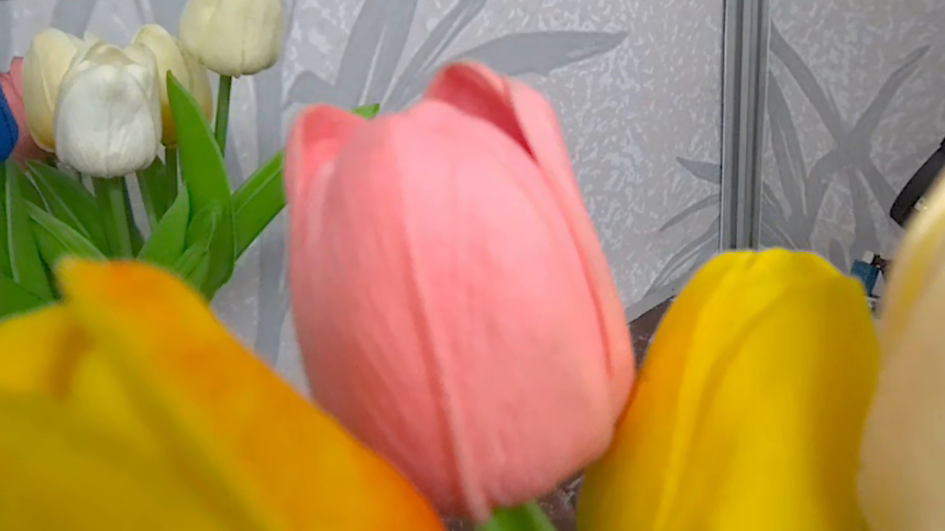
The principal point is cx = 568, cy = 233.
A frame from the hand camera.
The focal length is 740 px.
Tell me the x, y and z of the flower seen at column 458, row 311 as seen from the camera, in inches, with x right, y down, z forward. [-0.4, 0.3, 2.8]
